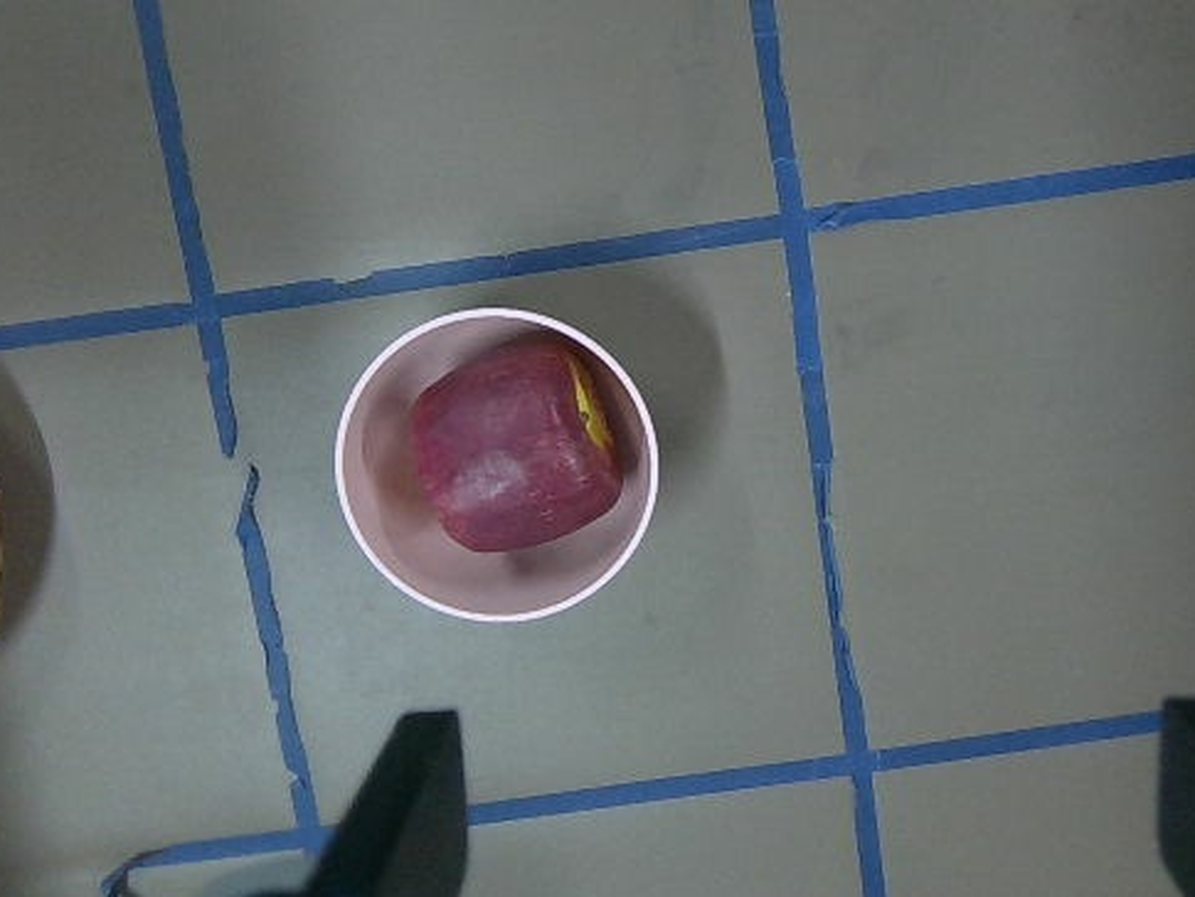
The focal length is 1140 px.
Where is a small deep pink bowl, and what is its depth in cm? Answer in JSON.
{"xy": [526, 585], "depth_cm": 43.9}
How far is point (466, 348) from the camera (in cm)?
44.4
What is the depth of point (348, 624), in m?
0.487
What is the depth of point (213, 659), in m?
0.487
